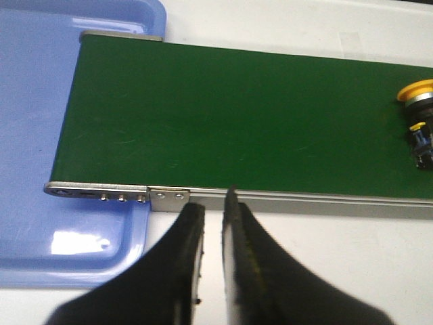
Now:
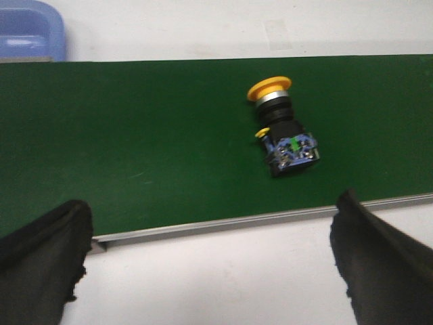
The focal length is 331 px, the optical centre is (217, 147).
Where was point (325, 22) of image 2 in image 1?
[398, 39]
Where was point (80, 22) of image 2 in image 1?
[176, 16]
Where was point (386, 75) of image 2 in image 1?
out of view
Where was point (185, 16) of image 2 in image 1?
[266, 21]
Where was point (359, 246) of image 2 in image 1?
on the gripper
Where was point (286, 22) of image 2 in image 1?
[361, 36]
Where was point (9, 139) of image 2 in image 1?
[124, 99]
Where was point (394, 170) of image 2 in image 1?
out of view
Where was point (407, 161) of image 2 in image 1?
out of view
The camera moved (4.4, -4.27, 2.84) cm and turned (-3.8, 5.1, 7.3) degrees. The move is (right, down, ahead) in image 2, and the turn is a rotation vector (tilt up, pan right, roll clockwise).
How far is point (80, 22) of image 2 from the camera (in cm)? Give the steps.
Match in image 1: (176, 16)
Lens distortion: small
With the camera's turn undone = (176, 16) rotated by (3.8, -5.1, -7.3) degrees = (125, -4)
Shift in x = 125 − 80 = 45 px
Pixels from centre = 125 − 217 = -92 px
Depth = (focal length × move right − pixels from centre × move ahead) / shift = (331 × 4.4 − (-92) × 2.84) / 45 = (1456.4 − (-261.28)) / 45 = 1717.68 / 45 = 38.2 cm
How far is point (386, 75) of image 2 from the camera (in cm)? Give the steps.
Match in image 1: out of view, so can't triangulate
Estimated depth ≈ 34.3 cm
